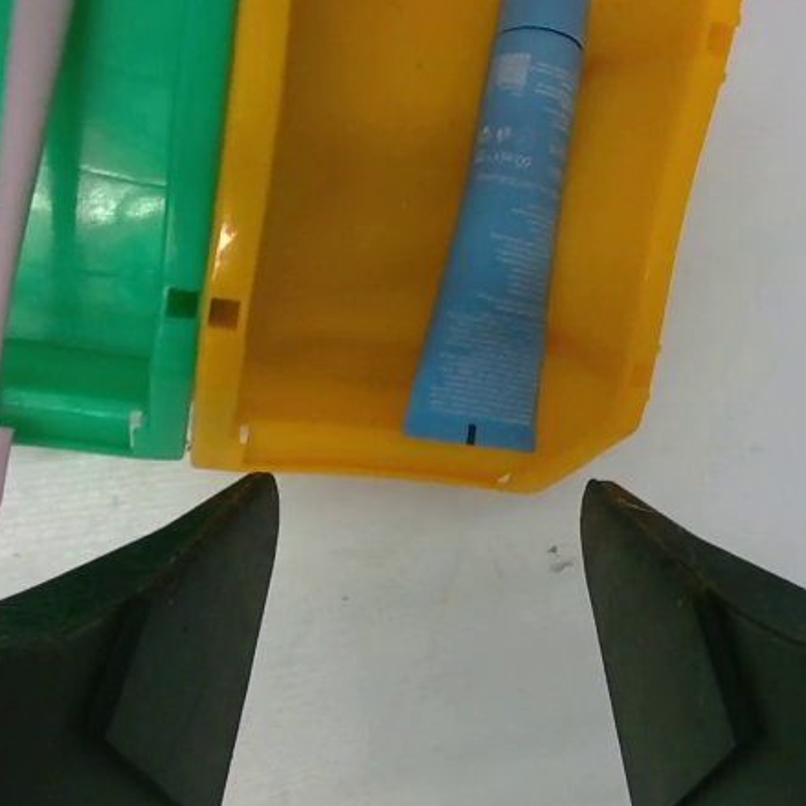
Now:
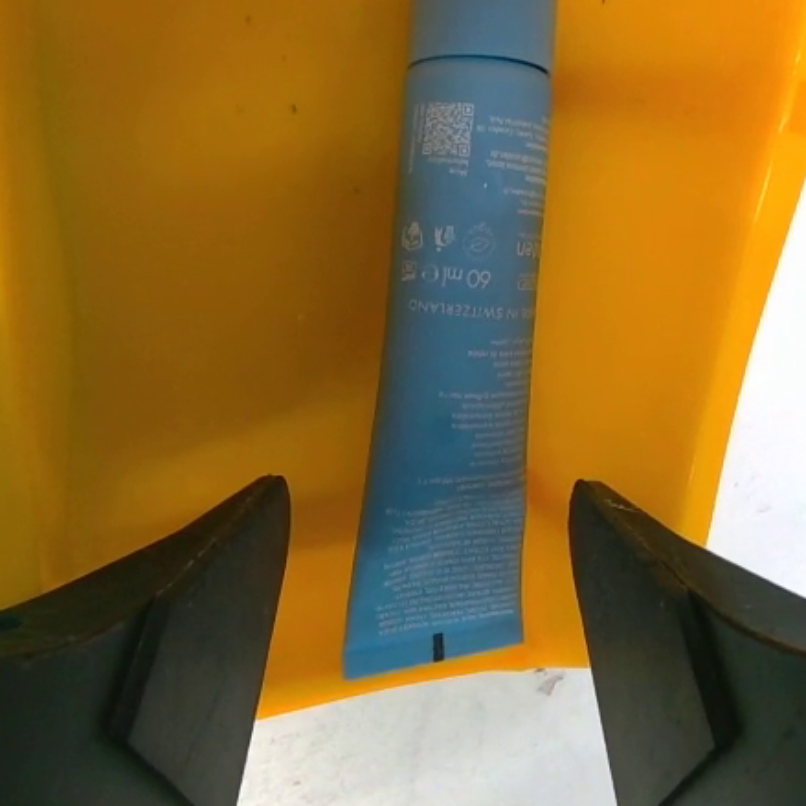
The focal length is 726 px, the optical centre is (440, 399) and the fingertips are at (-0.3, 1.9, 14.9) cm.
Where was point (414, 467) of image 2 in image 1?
[468, 282]
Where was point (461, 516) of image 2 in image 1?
[497, 334]
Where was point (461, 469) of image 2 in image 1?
[500, 292]
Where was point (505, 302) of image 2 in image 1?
[539, 180]
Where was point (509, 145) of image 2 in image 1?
[550, 82]
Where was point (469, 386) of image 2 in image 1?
[509, 232]
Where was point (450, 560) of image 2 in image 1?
[487, 368]
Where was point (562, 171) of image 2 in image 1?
[584, 113]
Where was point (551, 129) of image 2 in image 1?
[580, 83]
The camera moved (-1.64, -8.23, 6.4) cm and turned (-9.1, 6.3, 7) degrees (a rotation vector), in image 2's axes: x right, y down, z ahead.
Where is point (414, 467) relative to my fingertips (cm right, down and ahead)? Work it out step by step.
Same point in image 1: (468, 282)
Lens distortion: small
With the camera's turn undone = (468, 282) rotated by (9.1, -6.3, -7) degrees = (365, 161)
Parallax in y = 161 - 467 = -306 px
Pixels from centre = 161 - 399 = -238 px
Depth = (focal length · move down - pixels from centre · move ahead) / parallax = (726 · (-8.23) - (-238) · 6.4) / (-306) = (-5974.98 - (-1523.2)) / (-306) = -4451.78 / (-306) = 14.5 cm
Right of the camera = (x - centre x) · depth / focal length = (414 - 440) · 14.5 / 726 = -0.5 cm
Down from the camera = (y - centre y) · depth / focal length = (467 - 399) · 14.5 / 726 = 1.4 cm
Offset = (right, down, depth) - fingertips = (-0.5, 1.4, 14.5) - (-0.3, 1.9, 14.9) = (-0.2, -0.5, -0.4) cm
Between the fingers? yes
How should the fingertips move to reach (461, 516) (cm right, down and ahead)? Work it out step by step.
Same point in image 1: (497, 334)
Lens distortion: small
With the camera's turn undone = (497, 334) rotated by (9.1, -6.3, -7) degrees = (402, 214)
Parallax in y = 214 - 516 = -302 px
Pixels from centre = 214 - 399 = -185 px
Depth = (focal length · move down - pixels from centre · move ahead) / parallax = (726 · (-8.23) - (-185) · 6.4) / (-302) = (-5974.98 - (-1184)) / (-302) = -4790.98 / (-302) = 15.9 cm
Right of the camera = (x - centre x) · depth / focal length = (461 - 440) · 15.9 / 726 = 0.5 cm
Down from the camera = (y - centre y) · depth / focal length = (516 - 399) · 15.9 / 726 = 2.6 cm
Offset = (right, down, depth) - fingertips = (0.5, 2.6, 15.9) - (-0.3, 1.9, 14.9) = (0.8, 0.7, 1.0) cm
Between the fingers? maybe
